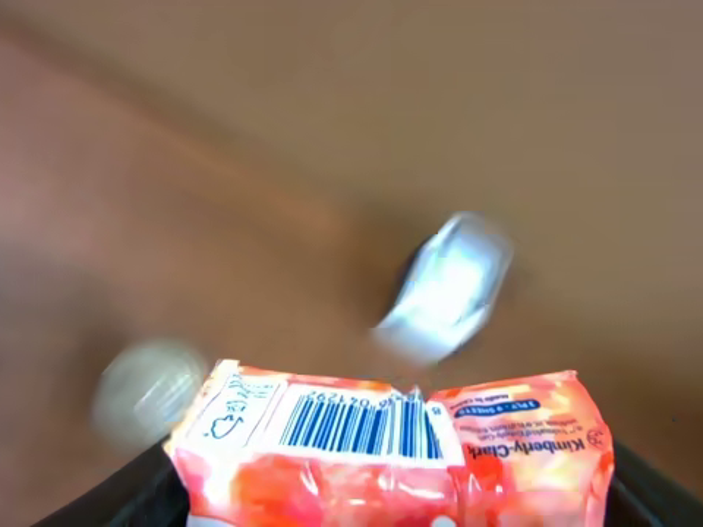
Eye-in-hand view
Imagine wiping the image blank with a sideways stroke beginning at the left border. Does the orange-pink plastic packet near <510, 457> vanish ahead of the centre point?
no
If a pointer landed on the pink pack near <391, 454> when it was meant for the orange-pink plastic packet near <510, 457>, which direction would correct it, left or right?
right
